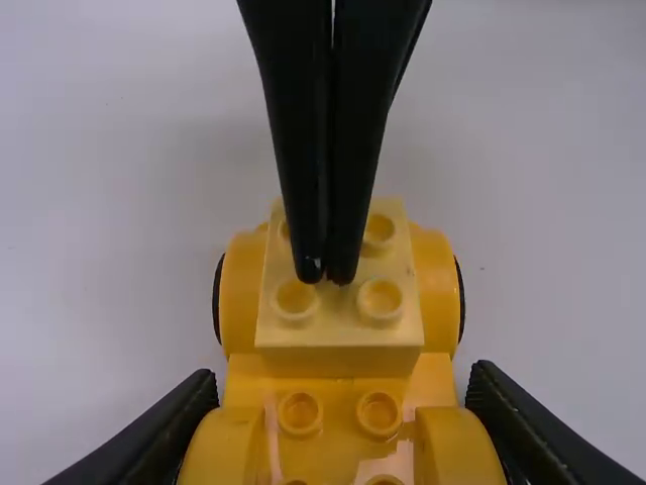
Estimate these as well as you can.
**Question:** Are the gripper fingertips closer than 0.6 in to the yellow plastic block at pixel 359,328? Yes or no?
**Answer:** No.

